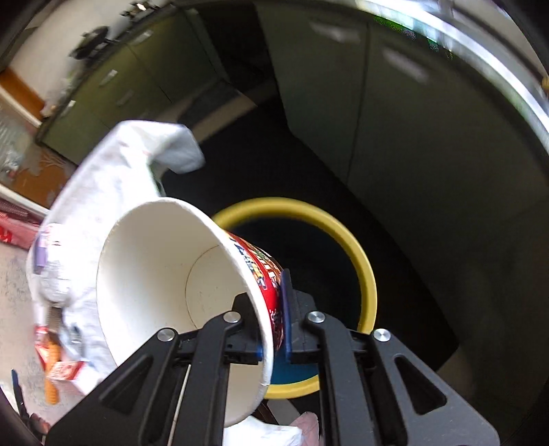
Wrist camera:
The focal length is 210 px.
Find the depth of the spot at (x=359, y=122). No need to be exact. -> Maybe 49 centimeters.
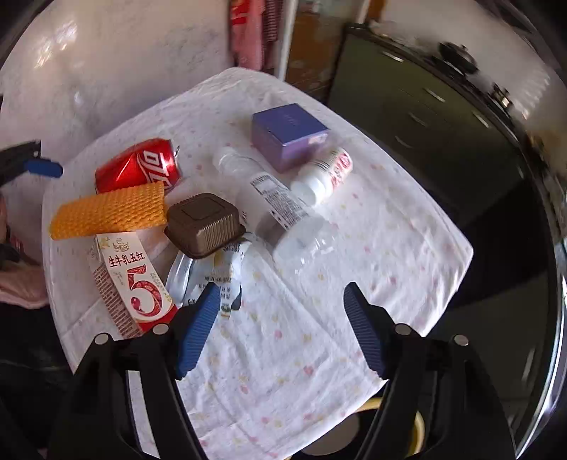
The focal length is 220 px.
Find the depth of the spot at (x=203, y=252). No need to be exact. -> Maybe 19 centimeters.
